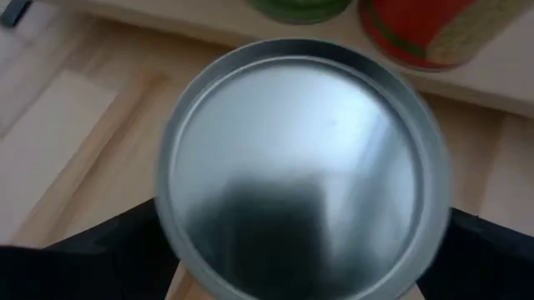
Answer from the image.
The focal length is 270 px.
[request] What is the separation between the fingertips and the can near x=430, y=33? Reply in plain English.
[reply] The can near x=430, y=33 is located 0.101 metres from the end effector's fingertips.
